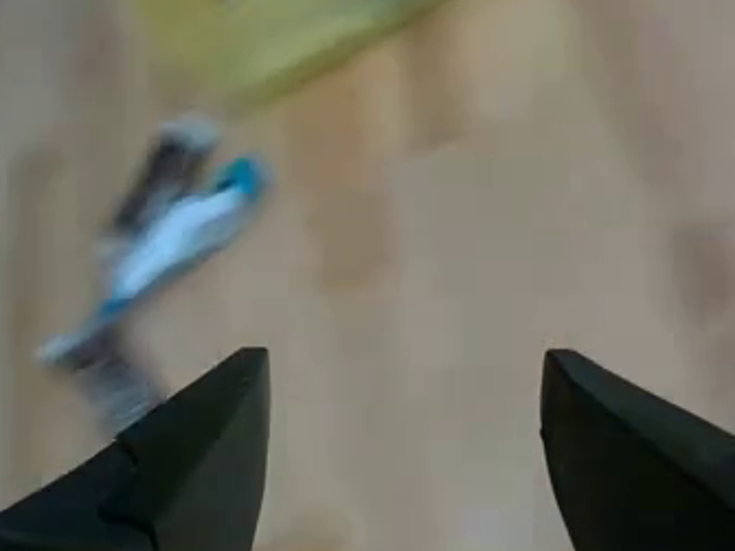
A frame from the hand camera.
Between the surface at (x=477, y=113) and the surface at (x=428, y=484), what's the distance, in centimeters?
about 14.9 cm
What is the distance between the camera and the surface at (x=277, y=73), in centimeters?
about 33.9 cm
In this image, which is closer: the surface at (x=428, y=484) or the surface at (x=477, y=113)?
the surface at (x=428, y=484)
